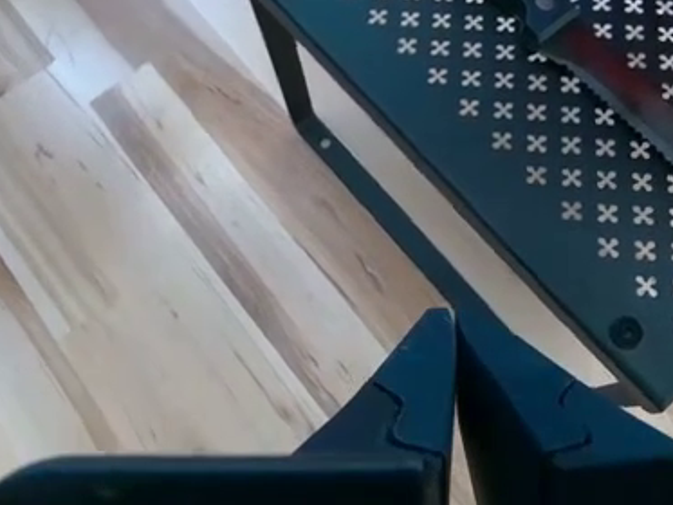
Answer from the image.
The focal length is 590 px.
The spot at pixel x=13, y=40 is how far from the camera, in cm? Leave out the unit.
39.1
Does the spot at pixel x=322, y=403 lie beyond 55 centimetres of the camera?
No
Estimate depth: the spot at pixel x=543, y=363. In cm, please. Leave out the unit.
7.7
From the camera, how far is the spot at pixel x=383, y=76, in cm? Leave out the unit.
19.8
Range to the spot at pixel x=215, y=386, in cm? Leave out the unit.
31.6
